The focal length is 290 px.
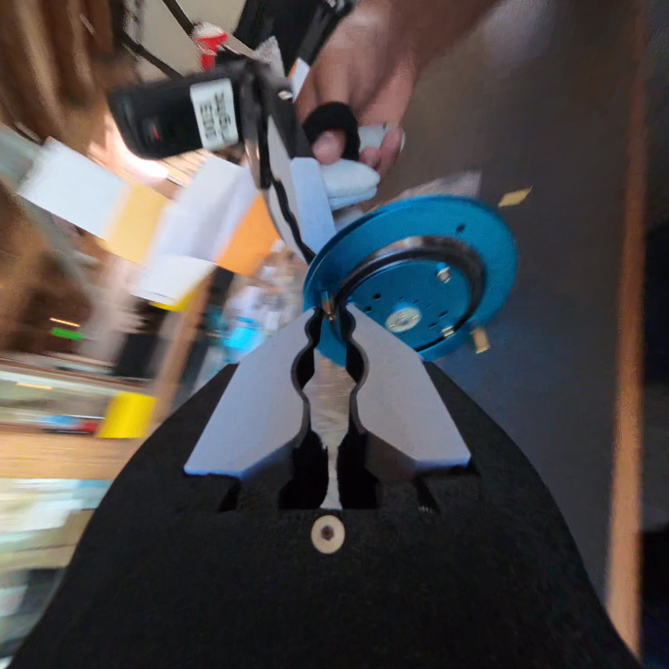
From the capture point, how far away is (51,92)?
4.295m

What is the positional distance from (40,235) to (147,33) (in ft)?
12.908

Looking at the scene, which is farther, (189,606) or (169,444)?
(169,444)

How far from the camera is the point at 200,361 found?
1.299m

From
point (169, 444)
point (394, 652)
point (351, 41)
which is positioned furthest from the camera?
point (351, 41)

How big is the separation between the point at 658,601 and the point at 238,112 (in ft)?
1.131

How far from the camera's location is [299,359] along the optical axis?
0.318 ft

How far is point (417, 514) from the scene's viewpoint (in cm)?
5.3

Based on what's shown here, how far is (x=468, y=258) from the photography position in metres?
0.137

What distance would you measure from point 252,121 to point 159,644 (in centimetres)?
24.1

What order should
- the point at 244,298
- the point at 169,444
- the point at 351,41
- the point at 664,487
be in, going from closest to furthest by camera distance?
the point at 169,444
the point at 664,487
the point at 351,41
the point at 244,298

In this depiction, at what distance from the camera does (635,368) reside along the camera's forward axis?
13.0cm

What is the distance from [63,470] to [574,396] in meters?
2.850

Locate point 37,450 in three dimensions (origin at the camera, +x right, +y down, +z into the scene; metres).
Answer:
(-1.972, 0.769, 1.909)

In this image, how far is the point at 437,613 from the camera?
0.136 feet

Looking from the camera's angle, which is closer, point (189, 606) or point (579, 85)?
point (189, 606)

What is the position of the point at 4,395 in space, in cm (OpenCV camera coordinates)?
(-405.0, 74.8, 353.3)

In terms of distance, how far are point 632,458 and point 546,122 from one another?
211 millimetres

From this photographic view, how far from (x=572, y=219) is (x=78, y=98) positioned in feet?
25.129

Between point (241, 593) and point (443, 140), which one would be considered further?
point (443, 140)

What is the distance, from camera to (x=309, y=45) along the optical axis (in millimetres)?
1820

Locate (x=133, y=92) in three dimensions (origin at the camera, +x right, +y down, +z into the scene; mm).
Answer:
(-119, -143, 170)

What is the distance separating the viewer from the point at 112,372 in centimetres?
195.3
